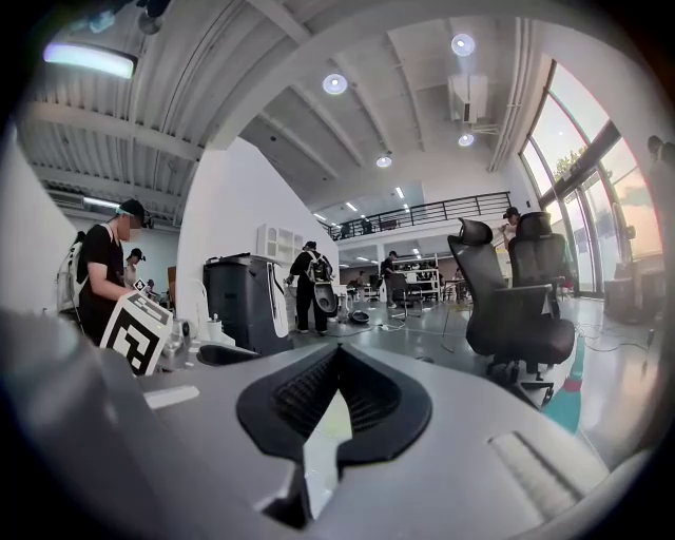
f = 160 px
Prompt: Find the depth of the point at (312, 197). Answer in meters. Number only.
Response: 7.59

Prompt: Find the depth of the point at (411, 127). Answer in meters. Number only.
Response: 4.14

Prompt: Find the depth of the point at (360, 129). Answer in meters. Number only.
Response: 4.57

Prompt: Find the depth of the point at (281, 348). Answer in meters. Number only.
Response: 1.43

Prompt: Find the depth of the point at (214, 305). Answer in meters. Number only.
Response: 1.18

Prompt: Find the depth of the point at (422, 194). Answer in meters. Number only.
Response: 6.24

Prompt: does the point at (315, 157) sit further than 8 m away from the lens
Return a boolean.
Response: False

Prompt: I'd like to know the distance between the point at (315, 157) and the point at (312, 197). Answer in meters. Number only.
Response: 2.30

